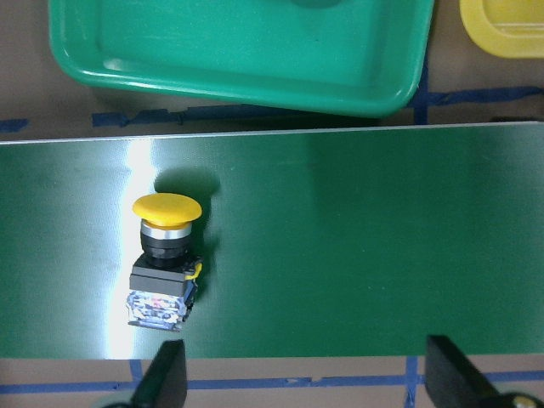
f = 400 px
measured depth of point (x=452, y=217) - 9.5 inches
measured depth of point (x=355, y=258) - 9.8 inches
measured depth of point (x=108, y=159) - 9.5 inches
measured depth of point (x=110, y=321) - 10.5 inches
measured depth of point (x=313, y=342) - 10.3 inches
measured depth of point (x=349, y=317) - 10.1 inches
